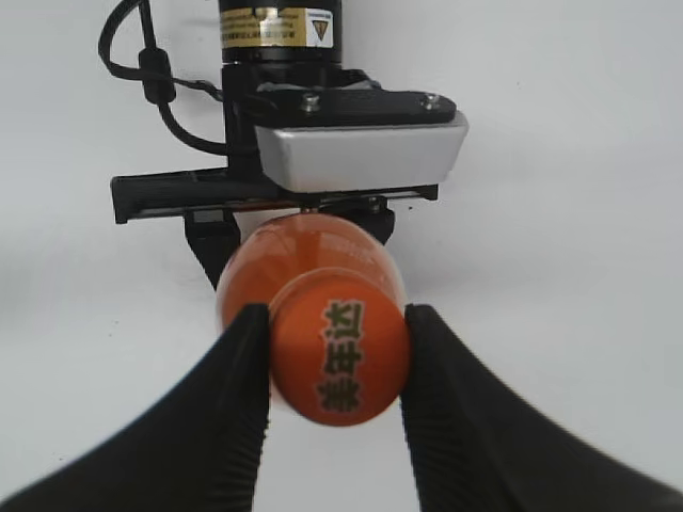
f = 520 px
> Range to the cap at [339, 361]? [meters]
Looks like 0.104 meters.
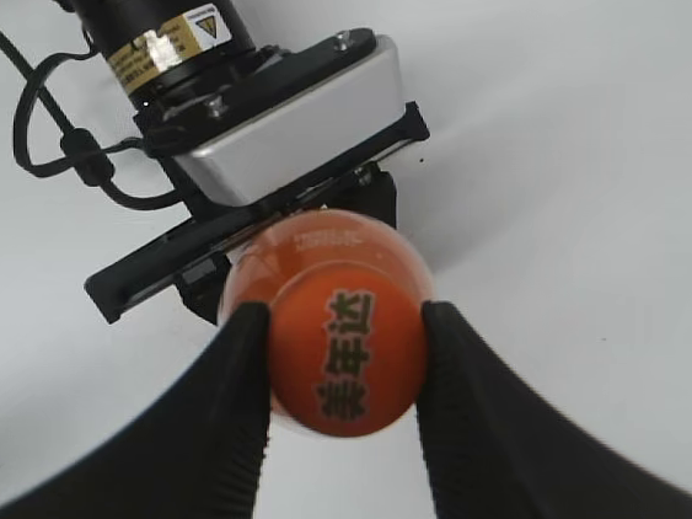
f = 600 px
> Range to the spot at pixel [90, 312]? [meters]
Looks like 0.331 meters.
